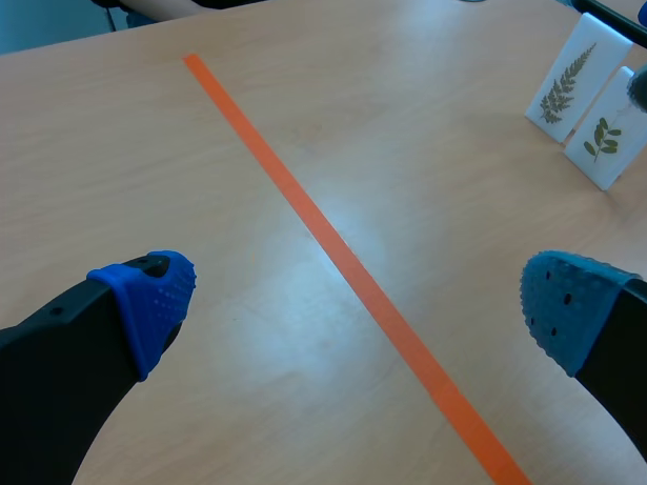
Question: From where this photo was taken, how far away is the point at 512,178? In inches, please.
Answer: 15.7 inches, roughly.

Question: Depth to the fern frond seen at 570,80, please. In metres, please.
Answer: Depth: 0.403 metres.

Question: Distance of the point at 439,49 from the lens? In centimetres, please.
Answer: Around 52.6 centimetres.

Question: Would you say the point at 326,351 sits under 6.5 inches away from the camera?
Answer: no

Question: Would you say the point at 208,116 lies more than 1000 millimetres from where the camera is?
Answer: no

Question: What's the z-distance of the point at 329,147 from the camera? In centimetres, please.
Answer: It's 41.1 centimetres away.

